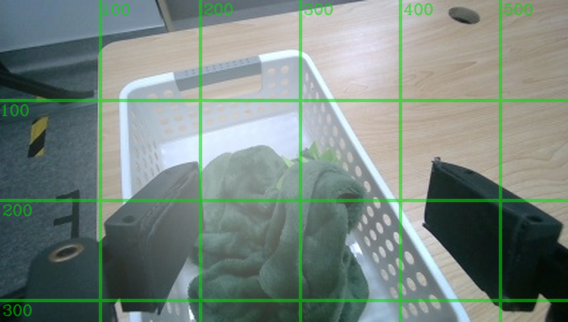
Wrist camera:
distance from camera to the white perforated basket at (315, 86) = 26.7cm
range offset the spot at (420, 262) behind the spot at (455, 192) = 9.7cm
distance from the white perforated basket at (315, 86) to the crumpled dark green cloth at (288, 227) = 14.9cm
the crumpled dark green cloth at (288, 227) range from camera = 16.6cm
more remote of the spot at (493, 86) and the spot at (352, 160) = the spot at (493, 86)
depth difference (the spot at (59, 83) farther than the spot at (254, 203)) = 95.8cm
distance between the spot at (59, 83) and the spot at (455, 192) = 147.9cm
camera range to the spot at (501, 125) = 33.6cm
